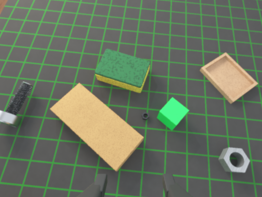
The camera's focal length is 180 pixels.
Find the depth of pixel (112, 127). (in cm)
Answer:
~30.2 cm
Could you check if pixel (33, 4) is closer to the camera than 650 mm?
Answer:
Yes
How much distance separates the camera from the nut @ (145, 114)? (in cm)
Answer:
~33.5 cm
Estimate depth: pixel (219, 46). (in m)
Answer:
~0.404 m
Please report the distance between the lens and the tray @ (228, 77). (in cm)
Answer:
~36.7 cm
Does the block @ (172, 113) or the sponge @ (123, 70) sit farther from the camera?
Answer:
The sponge
